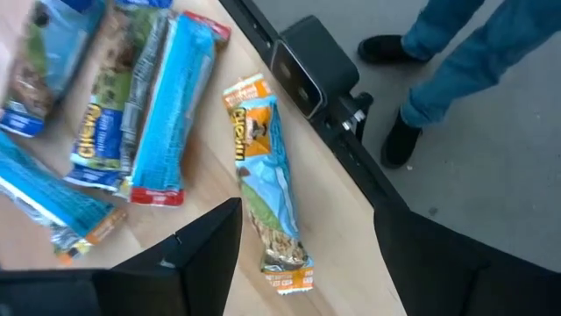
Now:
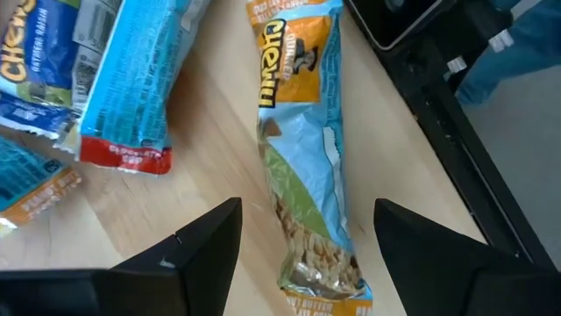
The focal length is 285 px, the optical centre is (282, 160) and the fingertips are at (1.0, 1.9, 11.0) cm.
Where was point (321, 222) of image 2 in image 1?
[278, 223]
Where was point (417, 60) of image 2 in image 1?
[331, 120]
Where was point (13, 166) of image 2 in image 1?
[88, 209]
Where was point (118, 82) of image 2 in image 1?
[152, 153]
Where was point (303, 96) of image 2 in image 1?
[260, 151]
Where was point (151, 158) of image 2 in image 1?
[171, 196]
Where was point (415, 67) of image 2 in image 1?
[330, 124]
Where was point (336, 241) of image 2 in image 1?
[288, 233]
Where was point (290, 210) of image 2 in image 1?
[259, 218]
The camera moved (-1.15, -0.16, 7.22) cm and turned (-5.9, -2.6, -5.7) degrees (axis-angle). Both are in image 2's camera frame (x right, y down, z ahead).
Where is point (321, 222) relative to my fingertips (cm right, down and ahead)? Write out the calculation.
Same point in image 1: (278, 223)
Lens distortion: small
Corrected for the turn = (278, 223) rotated by (5.9, 2.6, 5.7) degrees = (286, 193)
Disparity in x = 286 - 321 = -35 px
Pixels from centre = 286 - 282 = 4 px
Depth = (focal length · move right - pixels from centre · move ahead) / disparity = (285 · (-1.15) - 4 · 7.22) / (-35) = (-327.75 - 28.88) / (-35) = -356.63 / (-35) = 10.2 cm
Right of the camera = (x - centre x) · depth / focal length = (321 - 282) · 10.2 / 285 = 1.4 cm
Down from the camera = (y - centre y) · depth / focal length = (222 - 160) · 10.2 / 285 = 2.2 cm
From the fingertips = (right, down, depth) - fingertips = (1.4, 2.2, 10.2) - (1.0, 1.9, 11.0) = (0.4, 0.3, -0.8) cm
Between the fingers? yes
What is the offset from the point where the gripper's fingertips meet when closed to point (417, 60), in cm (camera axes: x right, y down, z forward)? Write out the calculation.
Same point in image 1: (331, 120)
Lens distortion: small
Corrected for the turn = (331, 120) rotated by (5.9, 2.6, 5.7) degrees = (351, 95)
Disparity in x = 351 - 417 = -66 px
Pixels from centre = 351 - 282 = 69 px
Depth = (focal length · move right - pixels from centre · move ahead) / disparity = (285 · (-1.15) - 69 · 7.22) / (-66) = (-327.75 - 498.18) / (-66) = -825.93 / (-66) = 12.5 cm
Right of the camera = (x - centre x) · depth / focal length = (417 - 282) · 12.5 / 285 = 5.9 cm
Down from the camera = (y - centre y) · depth / focal length = (60 - 160) · 12.5 / 285 = -4.4 cm
From the fingertips = (right, down, depth) - fingertips = (5.9, -4.4, 12.5) - (1.0, 1.9, 11.0) = (4.9, -6.3, 1.5) cm
Between the fingers? no
